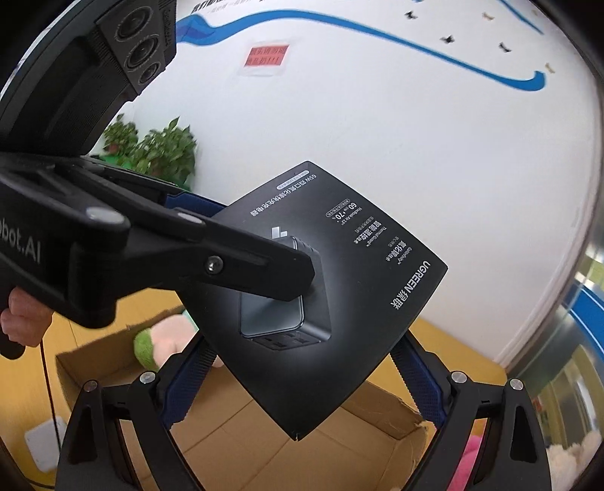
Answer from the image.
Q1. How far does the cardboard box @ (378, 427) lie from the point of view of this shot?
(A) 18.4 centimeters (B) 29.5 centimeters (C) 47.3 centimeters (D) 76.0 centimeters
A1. (B)

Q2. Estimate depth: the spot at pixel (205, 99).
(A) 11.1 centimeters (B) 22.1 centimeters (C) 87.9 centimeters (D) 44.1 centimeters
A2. (C)

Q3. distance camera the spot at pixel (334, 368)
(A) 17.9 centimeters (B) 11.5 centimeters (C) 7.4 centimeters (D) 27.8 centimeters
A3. (C)

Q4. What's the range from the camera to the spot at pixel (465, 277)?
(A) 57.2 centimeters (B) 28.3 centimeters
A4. (A)

